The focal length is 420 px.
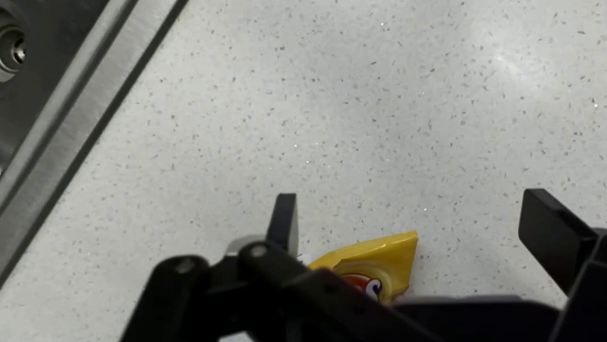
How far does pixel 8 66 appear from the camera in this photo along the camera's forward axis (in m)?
0.48

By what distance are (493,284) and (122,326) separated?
28.7cm

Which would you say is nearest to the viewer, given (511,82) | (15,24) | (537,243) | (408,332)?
(408,332)

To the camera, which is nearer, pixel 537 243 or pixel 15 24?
pixel 537 243

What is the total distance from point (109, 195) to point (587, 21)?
36.4 cm

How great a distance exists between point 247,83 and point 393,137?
112mm

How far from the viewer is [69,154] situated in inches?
13.06

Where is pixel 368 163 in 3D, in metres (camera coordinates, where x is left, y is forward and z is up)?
(-0.047, 0.297, 0.005)

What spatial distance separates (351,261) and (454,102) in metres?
0.13

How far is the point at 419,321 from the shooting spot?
0.09 metres

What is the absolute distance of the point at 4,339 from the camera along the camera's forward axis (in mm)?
366

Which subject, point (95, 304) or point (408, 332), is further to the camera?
point (95, 304)

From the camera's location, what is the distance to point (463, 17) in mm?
276

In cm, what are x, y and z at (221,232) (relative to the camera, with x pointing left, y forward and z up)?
(6.2, 32.1, -4.7)

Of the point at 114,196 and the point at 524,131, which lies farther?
the point at 114,196

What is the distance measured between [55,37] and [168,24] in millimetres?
209

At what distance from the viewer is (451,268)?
0.974ft

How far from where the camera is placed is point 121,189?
1.084 feet

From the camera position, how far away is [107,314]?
0.34 m

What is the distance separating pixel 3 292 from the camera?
1.183 ft

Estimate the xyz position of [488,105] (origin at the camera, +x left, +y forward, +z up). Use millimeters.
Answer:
(-127, 279, 45)

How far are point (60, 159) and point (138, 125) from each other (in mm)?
69

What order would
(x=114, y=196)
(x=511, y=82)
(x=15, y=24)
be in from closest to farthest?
(x=511, y=82) < (x=114, y=196) < (x=15, y=24)
